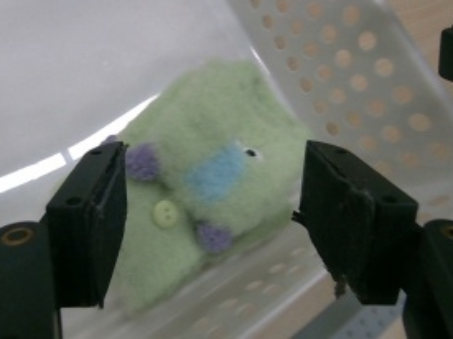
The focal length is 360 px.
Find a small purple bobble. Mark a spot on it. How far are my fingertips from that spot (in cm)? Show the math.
Where the fingertips would meet: at (220, 162), depth ≈ 11.2 cm
Small purple bobble: at (140, 157), depth ≈ 14.2 cm
Ahead = object depth − fingertip depth = 14.2 − 11.2 = 3.0 cm
Right of the fingertips ≈ -2.9 cm
Down from the fingertips ≈ 0.0 cm
Straight-line distance = √(ahead² + right² + down²) = √(3.0² + (-2.9)² + 0.0²) = 4.2 cm
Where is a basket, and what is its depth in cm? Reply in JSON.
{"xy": [14, 41], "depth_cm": 18.8}
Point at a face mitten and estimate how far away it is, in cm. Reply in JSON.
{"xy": [214, 139], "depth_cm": 14.6}
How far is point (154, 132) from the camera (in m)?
0.145
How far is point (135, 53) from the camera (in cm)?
20.7
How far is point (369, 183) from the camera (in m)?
0.075
